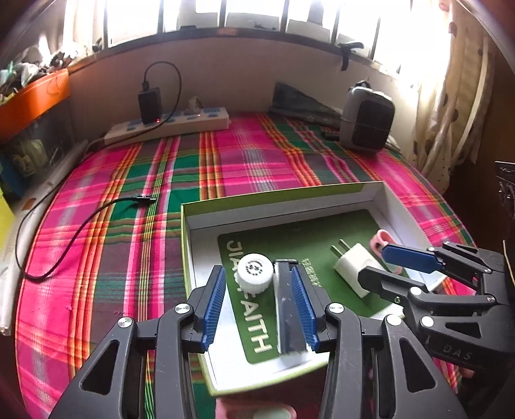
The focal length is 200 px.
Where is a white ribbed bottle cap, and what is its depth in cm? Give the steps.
Pixel: (256, 272)
Edge pixels: (244, 256), (265, 290)
Span in pixels = √((265 − 244)² + (290 − 256)²) = 40 px
Actual span ≈ 3.1 cm
Depth = focal length × actual span / span in pixels = 200 × 3.1 / 40 = 15.5 cm
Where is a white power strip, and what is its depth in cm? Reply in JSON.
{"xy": [167, 124], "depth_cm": 31.2}
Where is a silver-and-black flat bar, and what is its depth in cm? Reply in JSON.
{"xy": [288, 319], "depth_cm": 13.0}
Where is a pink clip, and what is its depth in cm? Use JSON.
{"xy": [380, 240], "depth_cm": 17.7}
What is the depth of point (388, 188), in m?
0.212
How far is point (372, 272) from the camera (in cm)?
12.3
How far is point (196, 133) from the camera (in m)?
0.336
